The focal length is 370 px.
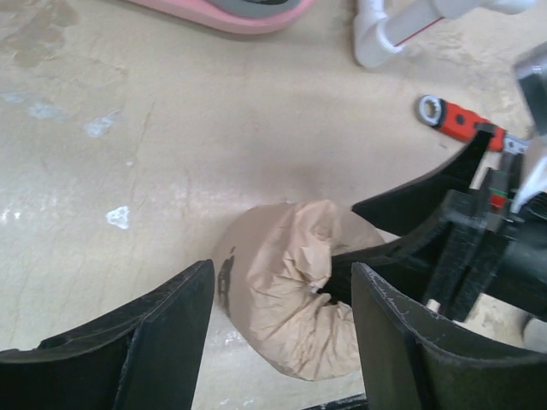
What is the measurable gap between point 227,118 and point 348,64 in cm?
14.2

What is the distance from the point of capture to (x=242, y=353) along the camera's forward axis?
31.7 centimetres

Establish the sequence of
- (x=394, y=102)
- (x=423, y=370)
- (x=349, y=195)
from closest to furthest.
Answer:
1. (x=423, y=370)
2. (x=349, y=195)
3. (x=394, y=102)

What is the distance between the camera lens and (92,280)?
28.0 centimetres

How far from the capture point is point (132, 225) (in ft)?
0.956

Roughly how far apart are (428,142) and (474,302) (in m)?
0.257

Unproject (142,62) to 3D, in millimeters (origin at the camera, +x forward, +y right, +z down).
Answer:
(299, -103, -113)

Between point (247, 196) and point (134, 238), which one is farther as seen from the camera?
point (247, 196)

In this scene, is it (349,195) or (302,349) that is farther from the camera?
(349,195)

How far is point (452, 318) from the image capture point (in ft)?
0.614

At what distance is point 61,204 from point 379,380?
259 mm

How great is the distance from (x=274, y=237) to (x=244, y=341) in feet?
0.467

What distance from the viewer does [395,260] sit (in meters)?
0.181

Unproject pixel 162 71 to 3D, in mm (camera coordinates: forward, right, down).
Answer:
(304, -89, -108)

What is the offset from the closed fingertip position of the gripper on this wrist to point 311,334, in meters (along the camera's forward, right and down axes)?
(0.057, 0.018, 0.047)

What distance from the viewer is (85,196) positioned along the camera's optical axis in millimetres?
281

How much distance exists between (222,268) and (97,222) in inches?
4.02

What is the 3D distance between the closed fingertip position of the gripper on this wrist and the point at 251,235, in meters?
0.092

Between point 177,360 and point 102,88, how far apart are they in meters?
0.249

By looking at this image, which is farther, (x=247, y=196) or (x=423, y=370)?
(x=247, y=196)

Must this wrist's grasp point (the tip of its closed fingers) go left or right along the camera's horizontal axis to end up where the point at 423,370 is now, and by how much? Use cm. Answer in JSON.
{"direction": "right", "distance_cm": 2.2}

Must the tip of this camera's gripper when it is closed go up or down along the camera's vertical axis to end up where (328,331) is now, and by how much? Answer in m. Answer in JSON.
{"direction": "down", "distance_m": 0.046}

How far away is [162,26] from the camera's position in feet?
1.003

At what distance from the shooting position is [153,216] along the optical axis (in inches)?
11.69

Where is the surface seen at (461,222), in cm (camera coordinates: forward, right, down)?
(14.7, 7.8, 0.7)

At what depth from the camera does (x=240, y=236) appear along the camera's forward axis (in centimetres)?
25.7

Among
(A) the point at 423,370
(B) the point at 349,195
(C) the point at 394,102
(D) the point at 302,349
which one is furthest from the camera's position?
(C) the point at 394,102
